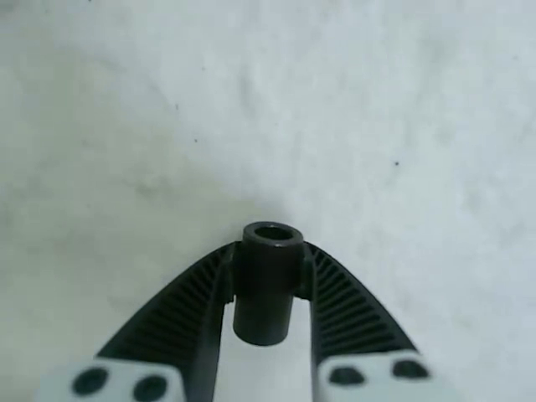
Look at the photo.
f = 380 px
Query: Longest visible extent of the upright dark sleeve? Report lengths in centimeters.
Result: roughly 3.8 cm
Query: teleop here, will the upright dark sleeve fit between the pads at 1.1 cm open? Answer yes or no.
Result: no
